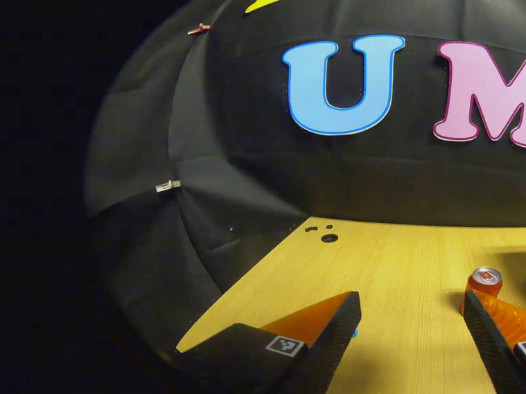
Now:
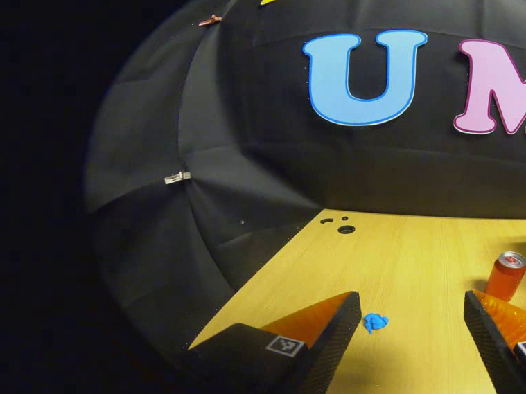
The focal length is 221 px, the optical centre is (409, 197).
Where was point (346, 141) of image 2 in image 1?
[327, 150]
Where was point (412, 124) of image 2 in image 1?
[392, 132]
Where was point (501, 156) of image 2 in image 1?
[484, 164]
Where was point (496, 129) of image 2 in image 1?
[478, 136]
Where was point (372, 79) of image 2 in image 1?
[349, 87]
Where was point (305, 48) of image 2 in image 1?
[285, 56]
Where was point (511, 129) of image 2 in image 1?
[494, 135]
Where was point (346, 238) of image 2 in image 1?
[329, 246]
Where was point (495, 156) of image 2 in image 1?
[478, 164]
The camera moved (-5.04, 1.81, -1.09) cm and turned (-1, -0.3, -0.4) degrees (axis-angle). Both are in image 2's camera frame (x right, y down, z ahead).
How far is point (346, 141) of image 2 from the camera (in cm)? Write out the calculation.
Same point in image 1: (327, 150)
Lens distortion: too large to triangulate
Depth by eye ≈ 59.5 cm
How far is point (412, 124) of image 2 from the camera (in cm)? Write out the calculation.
Same point in image 1: (392, 132)
Lens distortion: too large to triangulate
Depth by eye ≈ 56.1 cm
